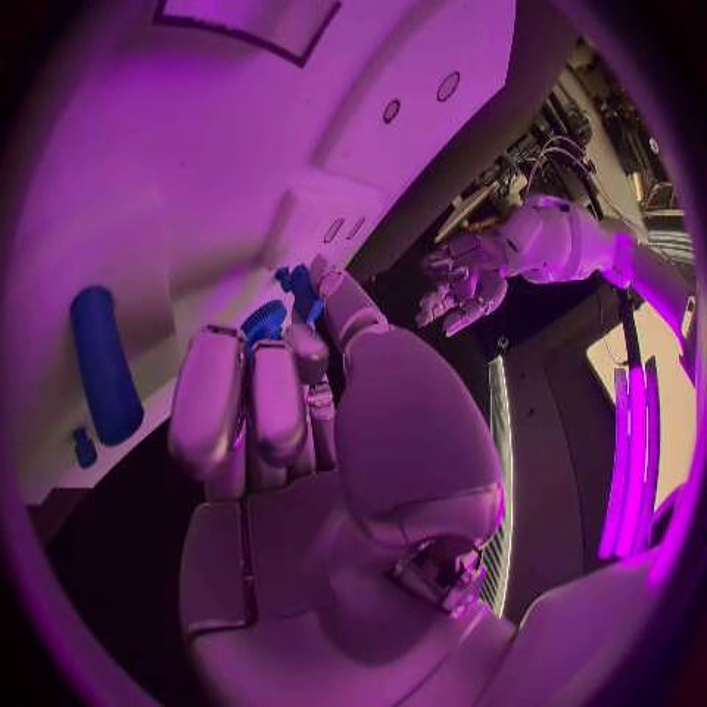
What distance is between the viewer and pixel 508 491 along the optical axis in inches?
47.07

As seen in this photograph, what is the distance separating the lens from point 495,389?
7.041ft

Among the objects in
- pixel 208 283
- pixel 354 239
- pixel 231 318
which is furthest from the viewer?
pixel 354 239

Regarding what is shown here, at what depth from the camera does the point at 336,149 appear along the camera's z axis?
79mm

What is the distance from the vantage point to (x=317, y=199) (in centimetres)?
10.7

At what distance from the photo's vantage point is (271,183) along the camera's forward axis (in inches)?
2.98

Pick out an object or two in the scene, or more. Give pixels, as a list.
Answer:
- blue cylinder [106,361]

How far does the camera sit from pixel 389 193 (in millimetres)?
167

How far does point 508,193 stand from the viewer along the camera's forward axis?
90.9 centimetres

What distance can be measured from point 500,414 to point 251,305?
8.285ft

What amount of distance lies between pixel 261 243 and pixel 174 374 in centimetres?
11.4

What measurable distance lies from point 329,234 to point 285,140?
0.091 meters

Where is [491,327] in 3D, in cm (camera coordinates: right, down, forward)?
(200.6, -29.0, 237.3)

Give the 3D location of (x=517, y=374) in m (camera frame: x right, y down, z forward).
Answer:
(2.092, 0.214, 1.931)

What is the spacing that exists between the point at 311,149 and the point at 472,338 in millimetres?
2815

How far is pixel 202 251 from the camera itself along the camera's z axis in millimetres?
72

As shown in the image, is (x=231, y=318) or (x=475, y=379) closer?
(x=231, y=318)

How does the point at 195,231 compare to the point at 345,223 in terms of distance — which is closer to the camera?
the point at 195,231
